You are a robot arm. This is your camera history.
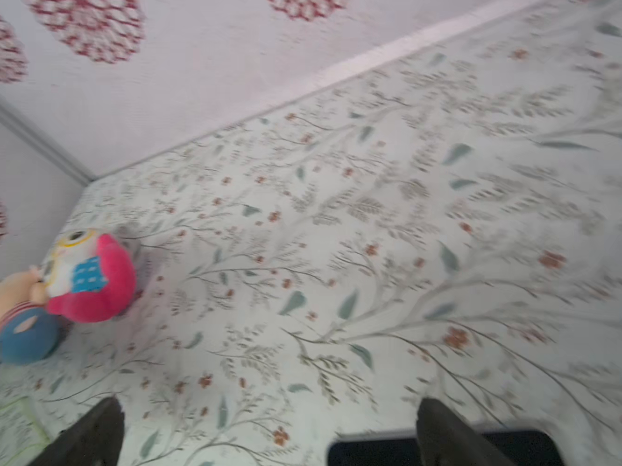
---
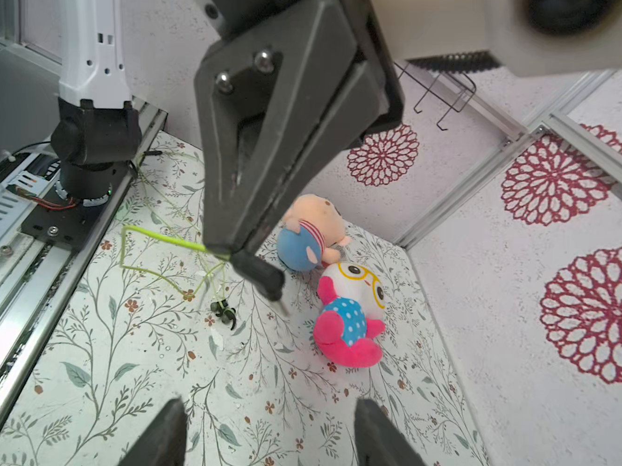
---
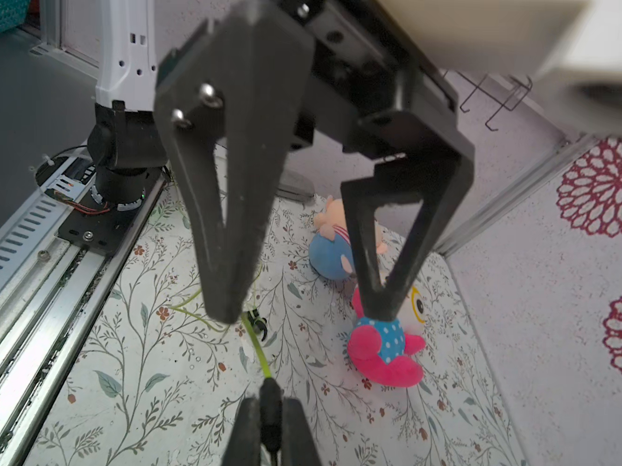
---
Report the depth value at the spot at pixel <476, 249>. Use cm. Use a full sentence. The distance between the lens and the spot at pixel <476, 249> is 86.2 centimetres.
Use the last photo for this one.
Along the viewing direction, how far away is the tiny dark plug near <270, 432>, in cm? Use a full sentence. The tiny dark plug near <270, 432> lies at roughly 8.9 centimetres from the camera.
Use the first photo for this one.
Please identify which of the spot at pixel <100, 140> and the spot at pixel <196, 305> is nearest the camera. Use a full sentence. Out of the spot at pixel <100, 140> and the spot at pixel <196, 305>, closest to the camera is the spot at pixel <196, 305>.
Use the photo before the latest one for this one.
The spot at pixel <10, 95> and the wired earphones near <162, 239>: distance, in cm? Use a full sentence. The segment joining the spot at pixel <10, 95> and the wired earphones near <162, 239> has a length of 34.6 centimetres.
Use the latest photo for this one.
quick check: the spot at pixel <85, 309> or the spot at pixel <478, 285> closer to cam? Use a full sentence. For the spot at pixel <85, 309> versus the spot at pixel <478, 285>, closer to the camera is the spot at pixel <85, 309>.
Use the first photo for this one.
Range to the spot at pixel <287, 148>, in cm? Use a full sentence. The spot at pixel <287, 148> has a depth from the camera of 48.7 centimetres.
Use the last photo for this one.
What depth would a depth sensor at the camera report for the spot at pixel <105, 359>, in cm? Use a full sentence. The estimated depth of the spot at pixel <105, 359> from the camera is 30.8 centimetres.
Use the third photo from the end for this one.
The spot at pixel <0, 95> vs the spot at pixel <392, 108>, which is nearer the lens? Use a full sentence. The spot at pixel <0, 95> and the spot at pixel <392, 108> differ in depth, and the closer of them is the spot at pixel <392, 108>.
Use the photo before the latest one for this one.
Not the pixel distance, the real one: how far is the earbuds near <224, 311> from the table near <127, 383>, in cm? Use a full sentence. Taking depth into account, the earbuds near <224, 311> and the table near <127, 383> are 15.1 centimetres apart.
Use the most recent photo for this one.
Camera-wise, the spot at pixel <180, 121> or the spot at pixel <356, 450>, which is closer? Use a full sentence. The spot at pixel <180, 121> and the spot at pixel <356, 450> differ in depth, and the closer of them is the spot at pixel <180, 121>.
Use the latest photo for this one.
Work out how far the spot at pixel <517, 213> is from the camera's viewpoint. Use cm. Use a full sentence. In camera coordinates, the spot at pixel <517, 213> has a depth of 81.5 centimetres.
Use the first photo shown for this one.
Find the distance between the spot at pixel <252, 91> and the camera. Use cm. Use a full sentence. The range from the camera to the spot at pixel <252, 91> is 59.0 centimetres.
